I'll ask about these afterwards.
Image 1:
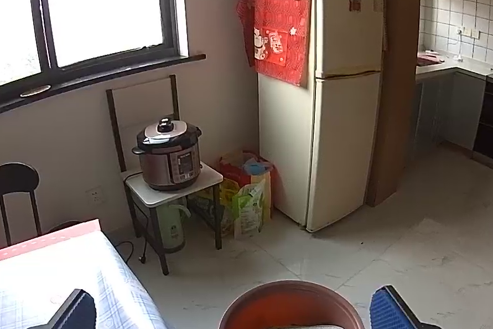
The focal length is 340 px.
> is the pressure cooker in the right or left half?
Left.
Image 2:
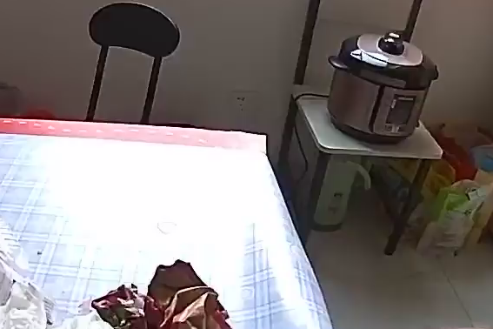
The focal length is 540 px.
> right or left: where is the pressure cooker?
Right.
